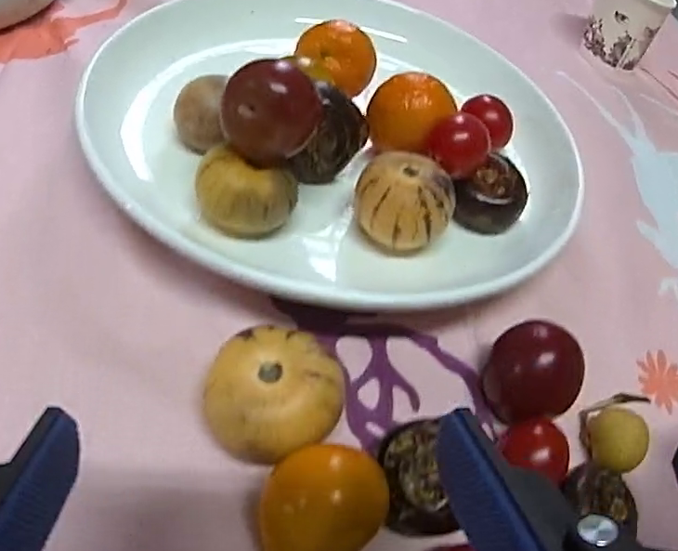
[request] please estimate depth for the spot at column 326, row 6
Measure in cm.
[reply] 34.7 centimetres
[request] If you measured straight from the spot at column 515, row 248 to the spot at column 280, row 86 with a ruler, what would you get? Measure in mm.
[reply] 129 millimetres
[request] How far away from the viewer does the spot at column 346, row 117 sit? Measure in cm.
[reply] 24.4 centimetres
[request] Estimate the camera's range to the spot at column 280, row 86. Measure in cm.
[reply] 20.2 centimetres
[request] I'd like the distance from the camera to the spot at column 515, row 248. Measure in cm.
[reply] 25.5 centimetres
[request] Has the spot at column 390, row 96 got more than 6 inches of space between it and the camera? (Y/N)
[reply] Y
